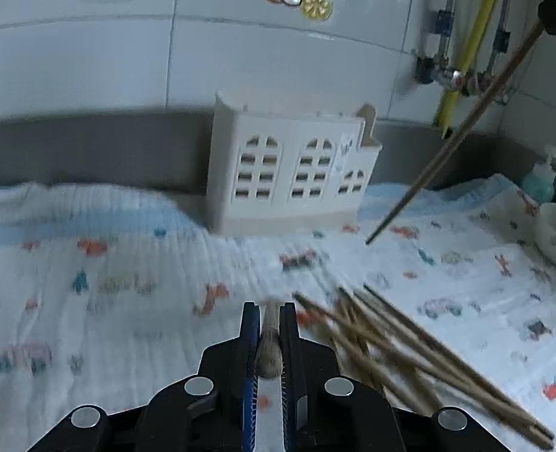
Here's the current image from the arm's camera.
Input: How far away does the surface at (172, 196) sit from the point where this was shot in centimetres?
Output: Roughly 41.8 centimeters.
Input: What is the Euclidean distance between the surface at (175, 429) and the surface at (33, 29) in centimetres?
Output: Just about 41.6 centimeters.
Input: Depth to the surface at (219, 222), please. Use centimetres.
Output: Approximately 38.8 centimeters.
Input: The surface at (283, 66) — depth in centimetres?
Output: About 43.3 centimeters from the camera.
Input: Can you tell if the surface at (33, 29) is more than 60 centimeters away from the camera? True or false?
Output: false
